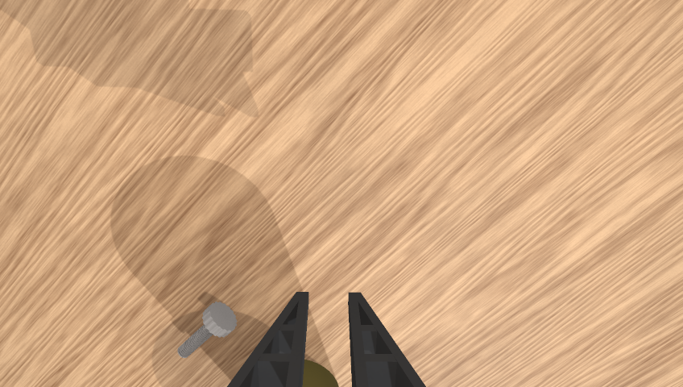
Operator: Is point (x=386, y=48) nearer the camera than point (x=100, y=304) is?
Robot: Yes
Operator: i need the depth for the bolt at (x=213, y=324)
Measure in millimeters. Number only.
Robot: 236
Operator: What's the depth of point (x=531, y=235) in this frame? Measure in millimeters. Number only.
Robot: 238
